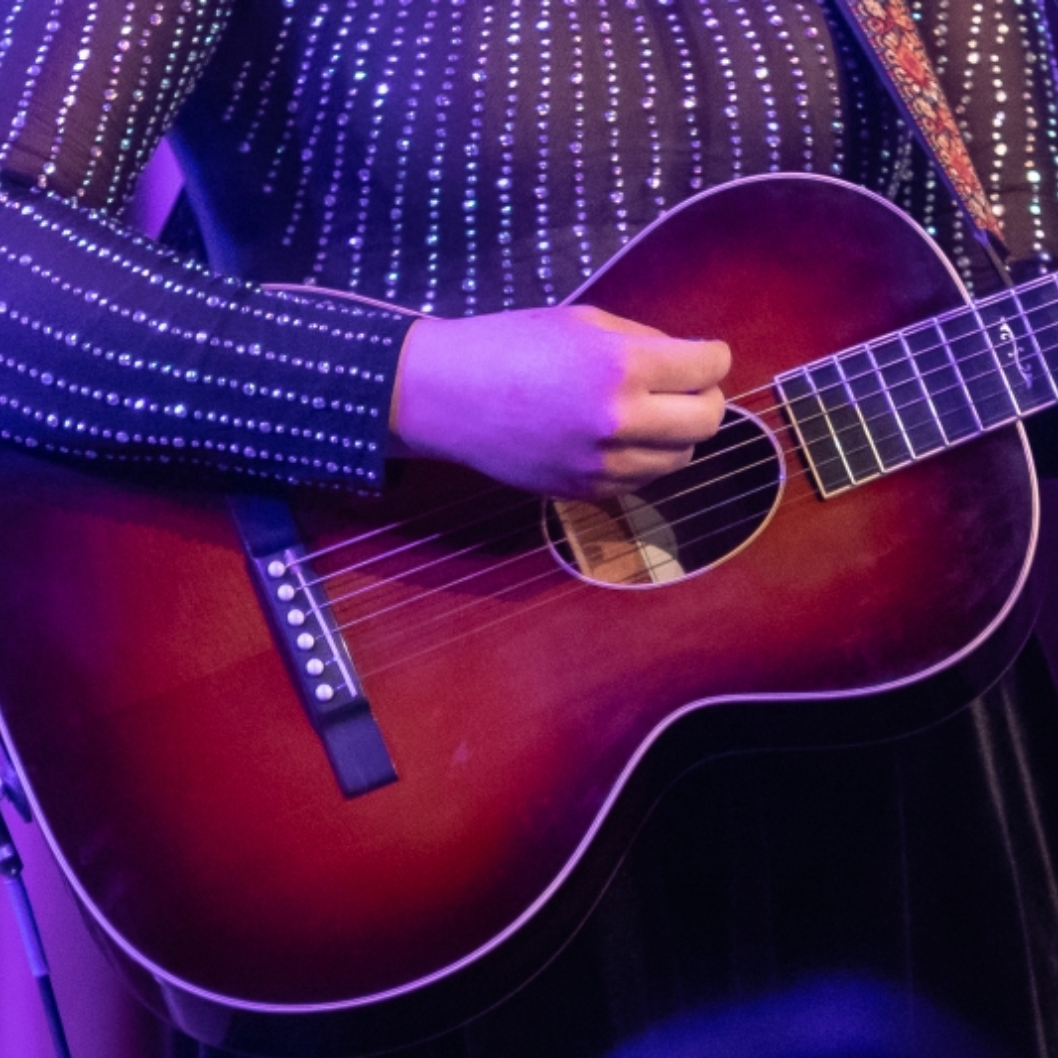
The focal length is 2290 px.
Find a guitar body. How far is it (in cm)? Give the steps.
Pixel: (473, 661)
Edge pixels: (60, 852), (1013, 431)
Size in the image = √((1013 - 60)² + (852 - 431)²) = 1042 px
True size ≈ 45.5 cm
Depth = focal length · true size / size in the image = 2290 · 45.5 / 1042 = 100.0 cm
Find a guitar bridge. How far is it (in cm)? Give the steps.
Pixel: (310, 644)
Edge pixels: (251, 497), (370, 791)
Size in the image = √((370 - 251)² + (791 - 497)²) = 317 px
True size ≈ 13.9 cm
Depth = focal length · true size / size in the image = 2290 · 13.9 / 317 = 100.4 cm
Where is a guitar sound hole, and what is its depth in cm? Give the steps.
Pixel: (675, 513)
Edge pixels: (564, 564), (783, 461)
Size in the image = √((783 - 564)² + (564 - 461)²) = 242 px
True size ≈ 11.1 cm
Depth = focal length · true size / size in the image = 2290 · 11.1 / 242 = 105.0 cm
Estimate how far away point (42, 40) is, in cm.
99.6
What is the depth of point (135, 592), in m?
0.991
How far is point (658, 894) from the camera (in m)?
1.037
